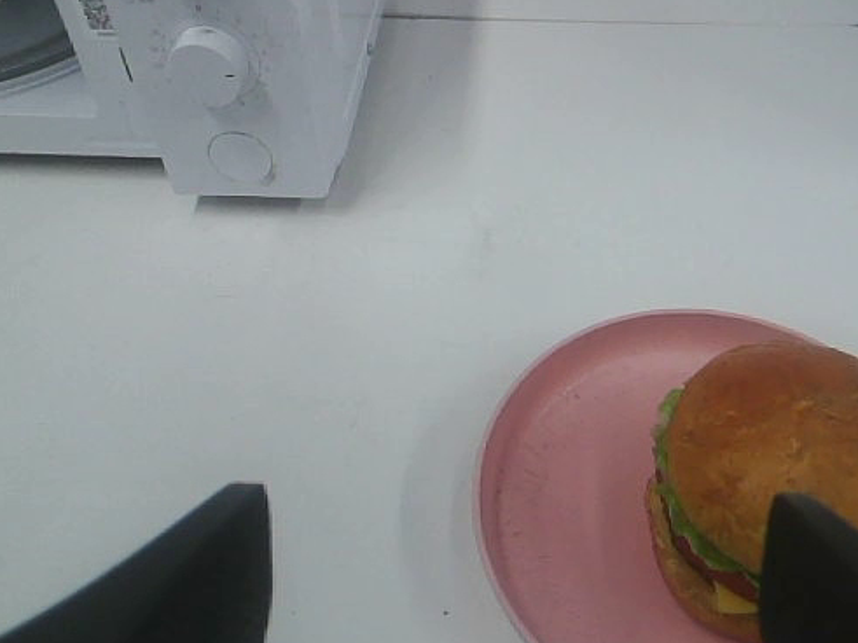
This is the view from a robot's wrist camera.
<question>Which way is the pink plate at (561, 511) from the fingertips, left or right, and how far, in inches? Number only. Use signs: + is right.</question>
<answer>0.8</answer>
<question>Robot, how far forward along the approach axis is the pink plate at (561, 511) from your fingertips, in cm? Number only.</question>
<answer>23.2</answer>
